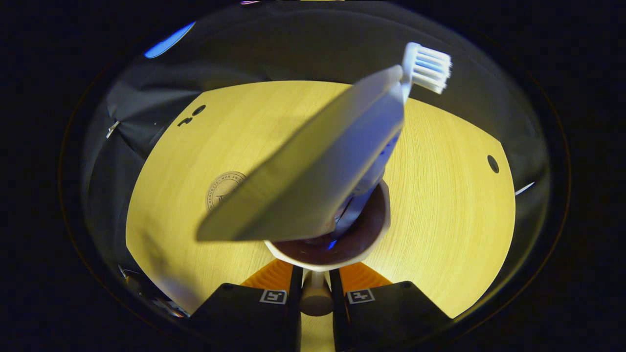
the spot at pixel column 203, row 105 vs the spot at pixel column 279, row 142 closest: The spot at pixel column 279, row 142.
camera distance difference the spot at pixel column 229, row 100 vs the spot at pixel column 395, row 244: 7 in.
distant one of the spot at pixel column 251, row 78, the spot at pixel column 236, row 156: The spot at pixel column 251, row 78.
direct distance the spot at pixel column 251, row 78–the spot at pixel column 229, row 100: 4 in.
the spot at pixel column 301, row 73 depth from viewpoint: 13 in.
